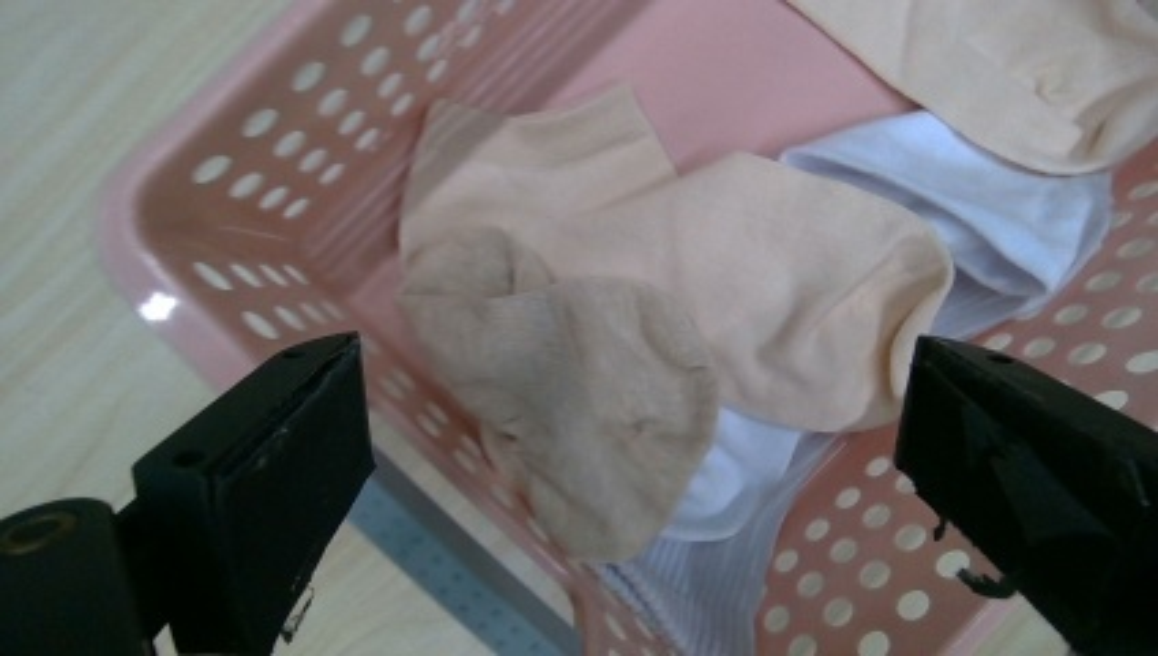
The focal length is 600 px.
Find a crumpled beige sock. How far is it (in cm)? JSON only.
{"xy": [574, 381], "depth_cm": 16.2}
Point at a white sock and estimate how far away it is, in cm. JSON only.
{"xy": [1009, 206], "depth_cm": 19.4}
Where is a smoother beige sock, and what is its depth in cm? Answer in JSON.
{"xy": [779, 274], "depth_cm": 19.3}
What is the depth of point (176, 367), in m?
0.201
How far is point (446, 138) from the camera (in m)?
0.193
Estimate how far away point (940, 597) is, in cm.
15.2
